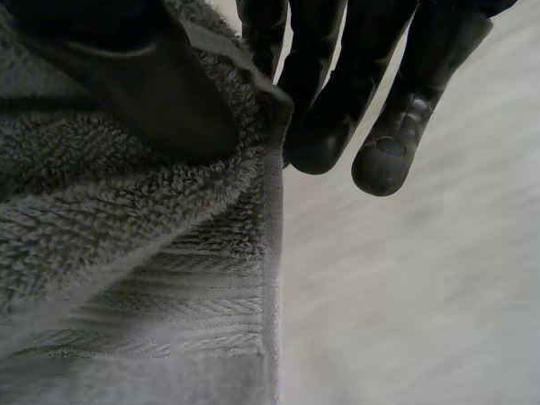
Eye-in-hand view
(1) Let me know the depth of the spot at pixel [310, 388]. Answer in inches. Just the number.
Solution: 21.8
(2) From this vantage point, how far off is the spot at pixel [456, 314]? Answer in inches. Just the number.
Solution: 19.5
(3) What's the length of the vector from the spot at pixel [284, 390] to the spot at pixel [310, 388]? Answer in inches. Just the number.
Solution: 1.7
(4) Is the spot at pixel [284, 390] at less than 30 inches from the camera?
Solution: yes
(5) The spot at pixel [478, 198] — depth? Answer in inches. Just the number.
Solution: 19.7
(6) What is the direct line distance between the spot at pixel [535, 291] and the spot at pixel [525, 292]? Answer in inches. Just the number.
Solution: 0.5
